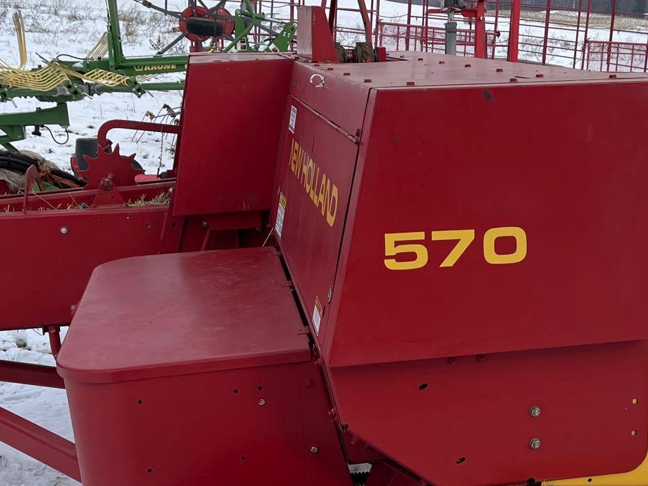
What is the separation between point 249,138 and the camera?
13.2 feet

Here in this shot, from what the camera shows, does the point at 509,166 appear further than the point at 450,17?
No

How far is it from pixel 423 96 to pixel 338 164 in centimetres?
42

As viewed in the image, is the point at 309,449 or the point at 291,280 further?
the point at 291,280

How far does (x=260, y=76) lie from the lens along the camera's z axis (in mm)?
3920

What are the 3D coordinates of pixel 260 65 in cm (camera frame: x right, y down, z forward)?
(-25, -73, 390)

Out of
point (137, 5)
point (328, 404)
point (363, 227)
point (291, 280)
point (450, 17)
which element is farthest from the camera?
point (137, 5)

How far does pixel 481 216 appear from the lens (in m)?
2.15

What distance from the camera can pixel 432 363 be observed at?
2.27 m

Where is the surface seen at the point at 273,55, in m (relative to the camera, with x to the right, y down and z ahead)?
(-0.21, -0.82, 4.14)

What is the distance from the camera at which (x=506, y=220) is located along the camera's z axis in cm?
216

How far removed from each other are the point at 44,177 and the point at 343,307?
135 inches

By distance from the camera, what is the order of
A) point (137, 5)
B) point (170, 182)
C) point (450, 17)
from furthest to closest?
point (137, 5)
point (450, 17)
point (170, 182)

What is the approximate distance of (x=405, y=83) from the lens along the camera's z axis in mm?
2202

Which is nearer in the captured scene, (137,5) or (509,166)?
(509,166)

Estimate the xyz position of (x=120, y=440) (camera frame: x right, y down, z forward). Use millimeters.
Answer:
(-549, 539, 2480)

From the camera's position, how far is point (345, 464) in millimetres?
2648

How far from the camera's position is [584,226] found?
7.13ft

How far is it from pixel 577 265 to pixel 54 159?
30.4 ft

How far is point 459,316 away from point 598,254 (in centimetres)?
38

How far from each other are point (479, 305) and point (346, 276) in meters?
0.34

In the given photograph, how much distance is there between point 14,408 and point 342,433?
3.24 m

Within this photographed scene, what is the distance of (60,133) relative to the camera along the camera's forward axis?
1303 centimetres
